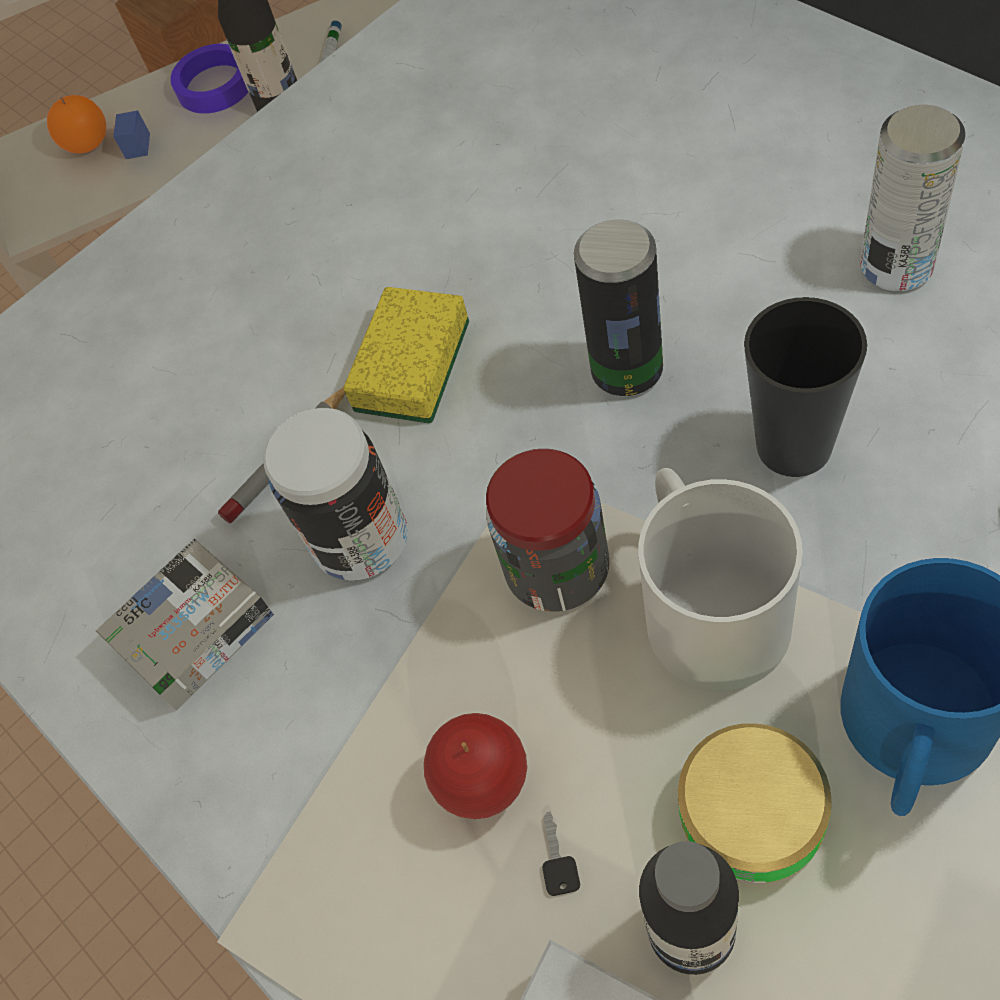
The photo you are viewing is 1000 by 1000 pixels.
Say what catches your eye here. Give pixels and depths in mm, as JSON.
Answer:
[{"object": "can", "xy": [755, 800], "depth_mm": 664}]

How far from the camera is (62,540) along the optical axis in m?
0.875

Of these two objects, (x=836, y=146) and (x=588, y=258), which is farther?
(x=836, y=146)

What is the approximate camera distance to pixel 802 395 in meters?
0.708

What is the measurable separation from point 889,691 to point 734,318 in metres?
0.363

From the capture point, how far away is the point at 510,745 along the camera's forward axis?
2.262ft

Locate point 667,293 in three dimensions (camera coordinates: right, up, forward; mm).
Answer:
(128, 158, 905)

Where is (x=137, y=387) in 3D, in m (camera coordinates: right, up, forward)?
(-0.287, 0.089, 0.939)

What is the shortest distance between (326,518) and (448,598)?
109 mm

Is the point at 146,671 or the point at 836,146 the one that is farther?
the point at 836,146

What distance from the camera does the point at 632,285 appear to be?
29.76 inches

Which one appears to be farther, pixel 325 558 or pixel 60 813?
pixel 60 813

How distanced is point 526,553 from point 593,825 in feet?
0.547

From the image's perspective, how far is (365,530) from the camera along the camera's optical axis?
0.766 m

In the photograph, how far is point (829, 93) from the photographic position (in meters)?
0.986

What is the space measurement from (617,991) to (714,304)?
0.499m

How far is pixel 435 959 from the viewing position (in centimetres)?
68.1

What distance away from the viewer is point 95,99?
152.5 cm
